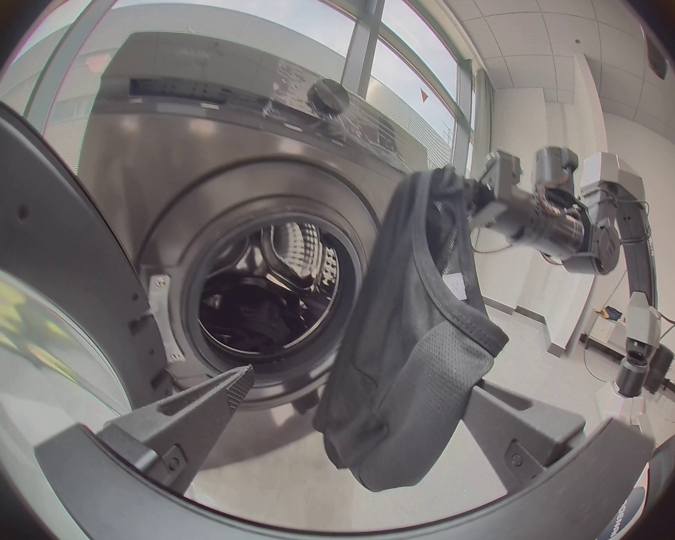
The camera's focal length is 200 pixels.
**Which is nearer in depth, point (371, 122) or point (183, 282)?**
Point (183, 282) is the nearer one.

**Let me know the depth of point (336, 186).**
It's 29.5 cm away.

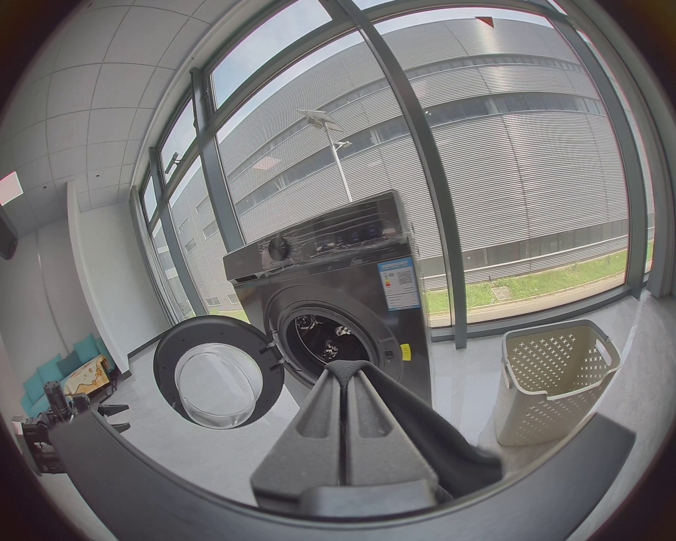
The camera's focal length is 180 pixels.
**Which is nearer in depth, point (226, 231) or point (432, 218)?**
Point (432, 218) is the nearer one.

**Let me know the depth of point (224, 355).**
It's 49.4 cm away.

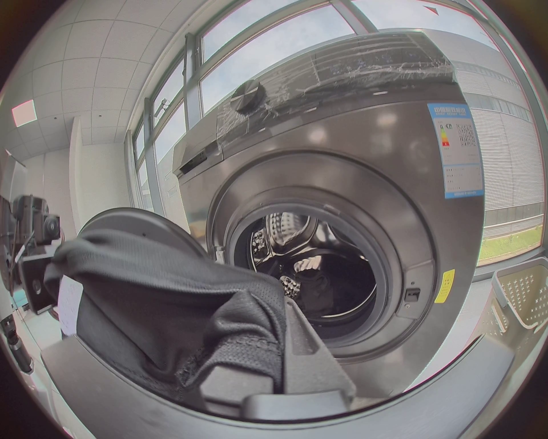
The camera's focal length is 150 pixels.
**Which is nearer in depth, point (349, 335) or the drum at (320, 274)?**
Point (349, 335) is the nearer one.

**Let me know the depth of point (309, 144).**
It's 17.5 cm away.

